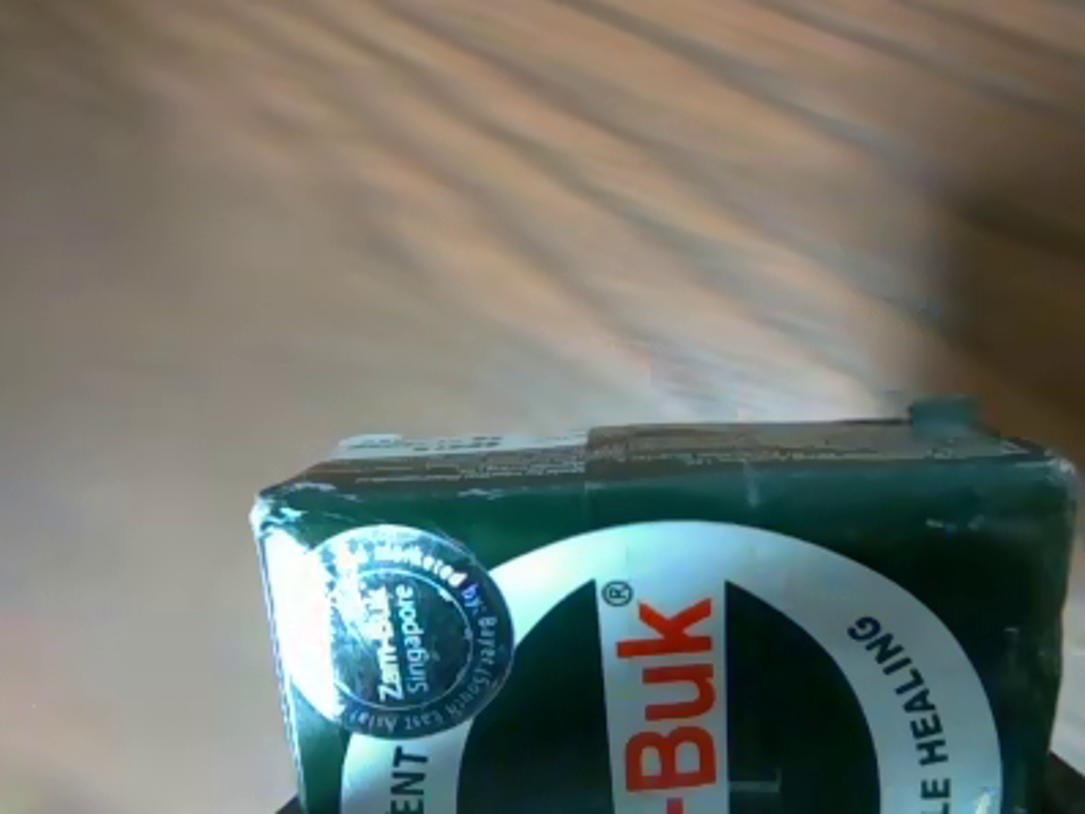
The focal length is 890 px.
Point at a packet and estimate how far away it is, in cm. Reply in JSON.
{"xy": [665, 646], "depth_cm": 6.6}
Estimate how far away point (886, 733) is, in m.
0.067
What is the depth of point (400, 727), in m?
0.067
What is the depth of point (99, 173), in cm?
22.7
